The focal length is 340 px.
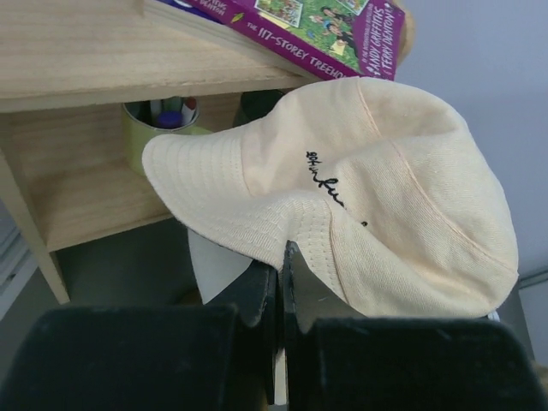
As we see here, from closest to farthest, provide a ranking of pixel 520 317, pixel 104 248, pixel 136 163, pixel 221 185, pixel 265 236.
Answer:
pixel 265 236
pixel 221 185
pixel 136 163
pixel 104 248
pixel 520 317

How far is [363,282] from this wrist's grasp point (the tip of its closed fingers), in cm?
4.1

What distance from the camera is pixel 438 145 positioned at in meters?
0.162

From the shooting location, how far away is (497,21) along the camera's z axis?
0.478 meters

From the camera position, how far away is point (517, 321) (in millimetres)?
879

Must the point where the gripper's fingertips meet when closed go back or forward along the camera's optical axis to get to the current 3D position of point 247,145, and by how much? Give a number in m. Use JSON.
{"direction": "forward", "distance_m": 0.042}

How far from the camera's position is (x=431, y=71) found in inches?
21.94

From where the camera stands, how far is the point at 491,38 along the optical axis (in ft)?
1.633

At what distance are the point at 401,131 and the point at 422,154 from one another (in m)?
0.025

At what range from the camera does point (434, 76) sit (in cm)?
56.3

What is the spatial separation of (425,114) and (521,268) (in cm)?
101.0

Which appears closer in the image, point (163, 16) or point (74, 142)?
point (163, 16)

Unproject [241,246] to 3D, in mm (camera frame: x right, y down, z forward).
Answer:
(-13, 14, 120)

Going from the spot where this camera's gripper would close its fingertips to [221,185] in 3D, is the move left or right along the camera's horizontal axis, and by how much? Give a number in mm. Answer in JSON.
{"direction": "left", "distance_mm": 31}

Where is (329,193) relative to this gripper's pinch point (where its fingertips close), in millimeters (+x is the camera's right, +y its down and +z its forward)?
(25, -25, 23)

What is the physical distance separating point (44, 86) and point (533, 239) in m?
1.029

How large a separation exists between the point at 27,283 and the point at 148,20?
467 millimetres

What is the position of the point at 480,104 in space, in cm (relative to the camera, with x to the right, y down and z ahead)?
(35.8, -18.0, 58.5)

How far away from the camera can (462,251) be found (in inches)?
5.96

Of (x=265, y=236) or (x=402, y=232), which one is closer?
(x=265, y=236)

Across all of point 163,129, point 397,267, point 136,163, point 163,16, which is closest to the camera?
point 397,267

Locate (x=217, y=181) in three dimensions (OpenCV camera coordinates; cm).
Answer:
(-3.1, -1.2, 17.4)

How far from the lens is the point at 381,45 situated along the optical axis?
310 millimetres

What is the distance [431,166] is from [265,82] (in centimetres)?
18.6

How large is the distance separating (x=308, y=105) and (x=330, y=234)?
0.082 meters

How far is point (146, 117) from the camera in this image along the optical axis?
0.379 metres

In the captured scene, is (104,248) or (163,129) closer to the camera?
(163,129)
